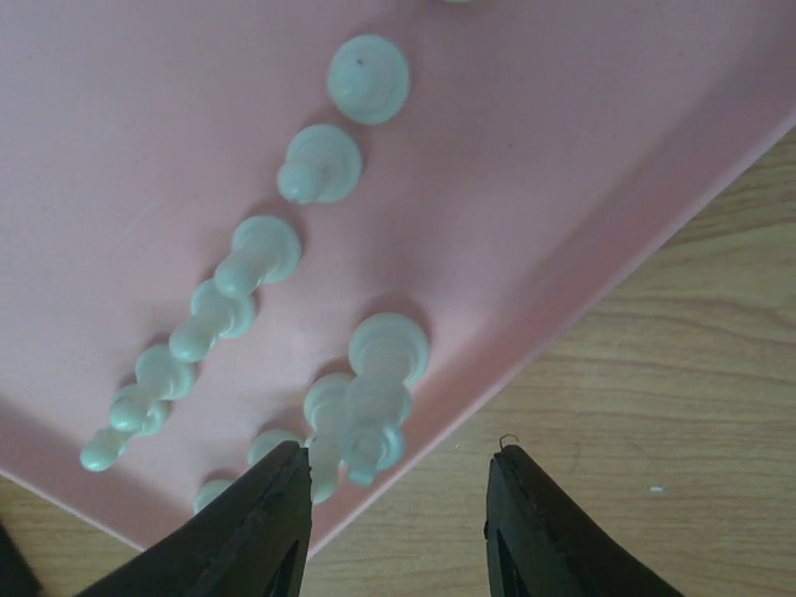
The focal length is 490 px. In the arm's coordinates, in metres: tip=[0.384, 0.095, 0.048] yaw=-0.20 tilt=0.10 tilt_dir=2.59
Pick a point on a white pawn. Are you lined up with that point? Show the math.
White pawn: pixel (266, 245)
Where the gripper would land: (416, 382)
Error right in the picture ≈ -0.033 m
Error up in the picture ≈ 0.037 m
Picture right, in the arm's axes = (cos(yaw), sin(yaw)) = (cos(-0.20), sin(-0.20)) = (0.980, -0.199)
Picture up, in the arm's axes = (-sin(yaw), cos(yaw)) = (0.199, 0.980)
Move = error right × picture right + error up × picture up = -0.033 × (0.980, -0.199) + 0.037 × (0.199, 0.980) = (-0.025, 0.043) m
New position = tip + move = (0.384, 0.095) + (-0.025, 0.043) = (0.359, 0.138) m
Length of the move = √((-0.025)² + 0.043²) = 0.050 m
Lined up (within 0.02 m)? 0.050 ≥ 0.02, so no
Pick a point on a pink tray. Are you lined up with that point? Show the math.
Pink tray: pixel (565, 131)
Where the gripper would land: (416, 382)
Error right in the picture ≈ 0.028 m
Error up in the picture ≈ 0.061 m
Picture right, in the arm's axes = (cos(yaw), sin(yaw)) = (cos(-0.20), sin(-0.20)) = (0.980, -0.199)
Picture up, in the arm's axes = (-sin(yaw), cos(yaw)) = (0.199, 0.980)
Move = error right × picture right + error up × picture up = 0.028 × (0.980, -0.199) + 0.061 × (0.199, 0.980) = (0.040, 0.054) m
New position = tip + move = (0.384, 0.095) + (0.040, 0.054) = (0.424, 0.149) m
Length of the move = √(0.040² + 0.054²) = 0.067 m
Lined up (within 0.02 m)? 0.067 ≥ 0.02, so no
